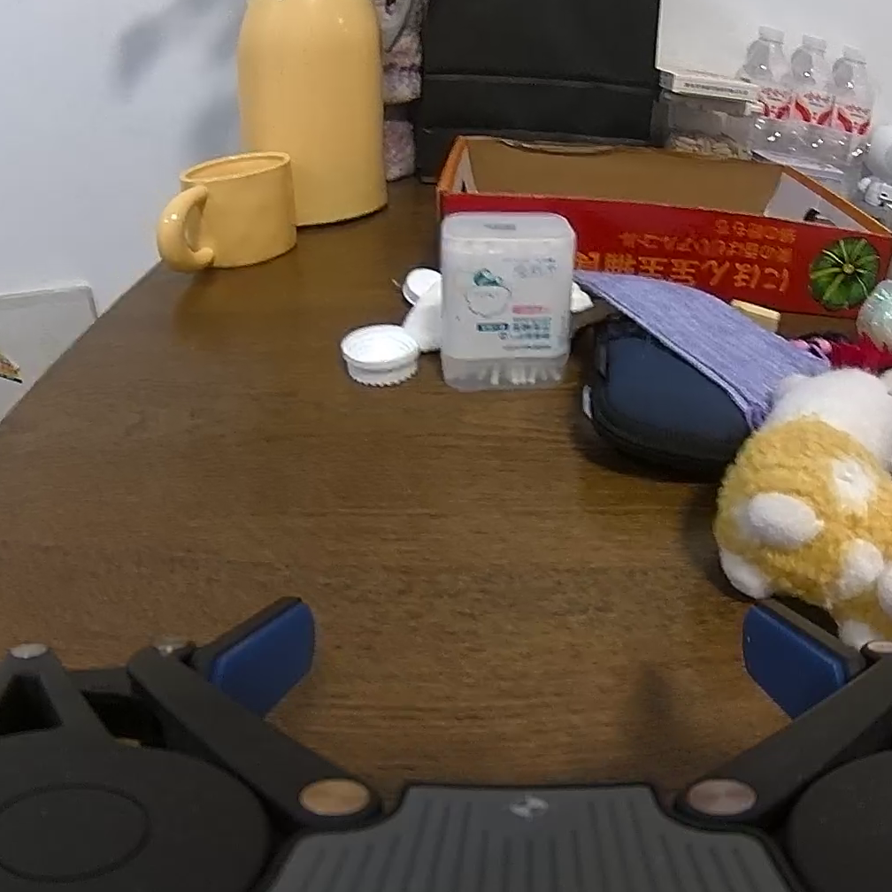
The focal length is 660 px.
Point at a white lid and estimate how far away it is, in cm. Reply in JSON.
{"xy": [379, 356], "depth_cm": 32.5}
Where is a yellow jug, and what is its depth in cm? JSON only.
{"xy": [310, 36], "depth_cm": 45.0}
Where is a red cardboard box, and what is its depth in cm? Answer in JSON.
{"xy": [723, 227], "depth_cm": 40.0}
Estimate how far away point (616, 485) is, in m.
0.276
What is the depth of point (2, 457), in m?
0.266
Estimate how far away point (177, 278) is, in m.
0.456
